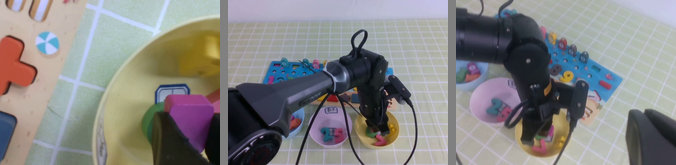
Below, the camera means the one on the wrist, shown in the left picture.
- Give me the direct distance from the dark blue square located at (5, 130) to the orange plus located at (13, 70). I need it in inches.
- 1.5 in
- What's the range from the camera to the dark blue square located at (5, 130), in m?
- 0.131 m
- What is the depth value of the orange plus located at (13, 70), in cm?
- 12.6 cm
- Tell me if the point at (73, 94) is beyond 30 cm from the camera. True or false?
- False
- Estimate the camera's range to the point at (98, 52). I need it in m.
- 0.134 m
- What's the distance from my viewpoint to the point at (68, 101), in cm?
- 13.8 cm
